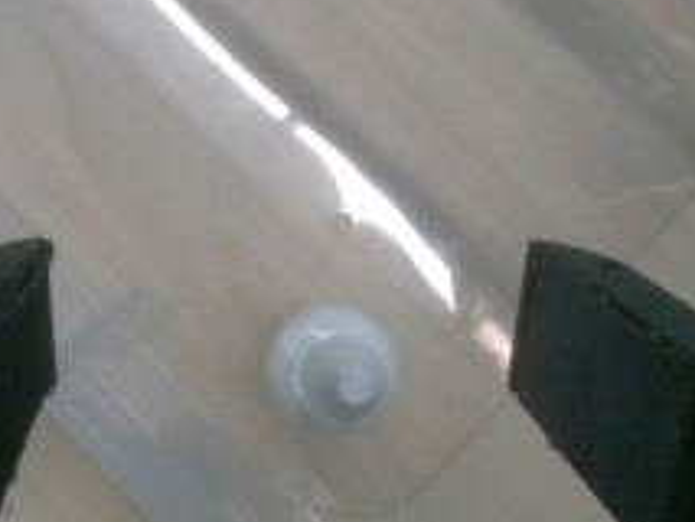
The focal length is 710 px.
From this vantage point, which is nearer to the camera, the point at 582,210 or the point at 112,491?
the point at 112,491

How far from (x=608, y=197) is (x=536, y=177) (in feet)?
0.07

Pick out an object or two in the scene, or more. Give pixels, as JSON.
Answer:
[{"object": "clear box", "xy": [442, 89]}]

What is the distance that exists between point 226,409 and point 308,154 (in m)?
0.08

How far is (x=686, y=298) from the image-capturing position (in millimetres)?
237

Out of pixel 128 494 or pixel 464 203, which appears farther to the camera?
pixel 464 203

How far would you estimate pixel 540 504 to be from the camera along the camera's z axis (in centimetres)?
22.7

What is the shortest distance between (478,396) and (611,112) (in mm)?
97

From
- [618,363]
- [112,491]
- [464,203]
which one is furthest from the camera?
[464,203]

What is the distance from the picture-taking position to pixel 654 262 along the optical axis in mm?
236

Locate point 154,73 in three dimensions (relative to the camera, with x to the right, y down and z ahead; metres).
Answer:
(-0.060, -0.059, 0.214)

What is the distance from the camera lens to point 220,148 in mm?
216

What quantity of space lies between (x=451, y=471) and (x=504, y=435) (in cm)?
1.9

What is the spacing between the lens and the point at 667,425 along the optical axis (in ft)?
0.26

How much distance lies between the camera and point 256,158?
0.22 meters

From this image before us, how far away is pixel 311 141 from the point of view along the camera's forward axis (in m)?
0.22

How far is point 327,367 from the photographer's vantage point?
0.715ft

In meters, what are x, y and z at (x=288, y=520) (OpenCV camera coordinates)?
(-0.018, 0.077, 0.214)
